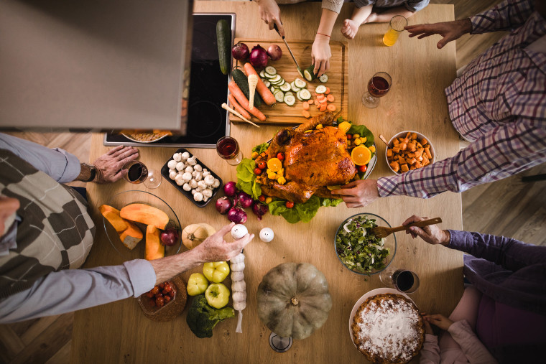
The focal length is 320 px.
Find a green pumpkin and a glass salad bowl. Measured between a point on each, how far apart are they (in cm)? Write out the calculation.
Green pumpkin: pixel (294, 300), depth ≈ 104.9 cm
Glass salad bowl: pixel (363, 245), depth ≈ 114.5 cm
Difference in the image plane ≈ 30.7 cm
Depth difference = 114.5 - 104.9 = 9.6 cm
Distance = sqrt(difference in the image plane^2 + depth difference^2) = sqrt(30.7^2 + 9.6^2) = 32.2 cm
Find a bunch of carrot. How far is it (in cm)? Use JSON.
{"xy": [243, 100], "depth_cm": 124.6}
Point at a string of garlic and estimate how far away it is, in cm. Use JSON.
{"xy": [238, 288], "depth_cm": 114.5}
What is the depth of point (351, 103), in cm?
130.1
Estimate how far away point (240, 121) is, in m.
1.259
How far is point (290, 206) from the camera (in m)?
1.172
